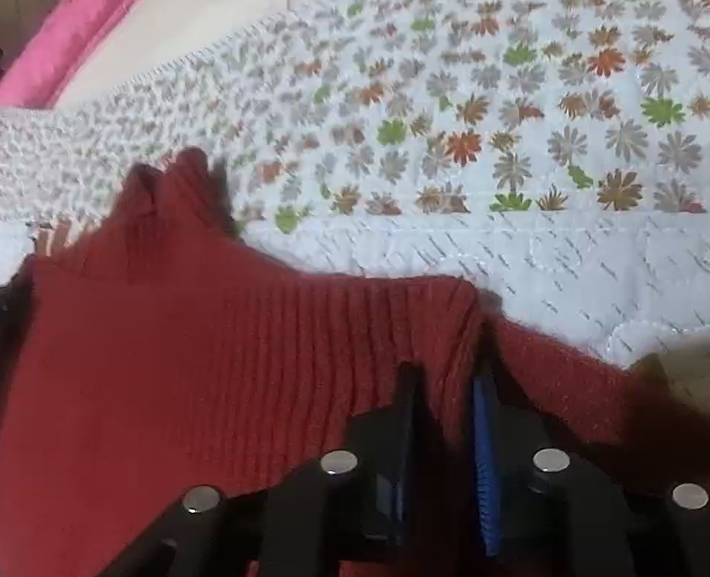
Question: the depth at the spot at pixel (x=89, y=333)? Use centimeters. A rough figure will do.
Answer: around 23 centimeters

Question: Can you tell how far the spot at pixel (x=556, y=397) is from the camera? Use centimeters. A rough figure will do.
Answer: around 10 centimeters

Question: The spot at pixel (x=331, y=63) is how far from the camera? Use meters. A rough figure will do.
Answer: around 0.20 meters

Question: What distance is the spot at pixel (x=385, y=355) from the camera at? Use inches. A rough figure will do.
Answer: around 5 inches

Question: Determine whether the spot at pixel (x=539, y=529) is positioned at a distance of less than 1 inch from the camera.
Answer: no

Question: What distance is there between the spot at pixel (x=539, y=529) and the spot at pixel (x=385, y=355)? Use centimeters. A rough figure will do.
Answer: around 7 centimeters

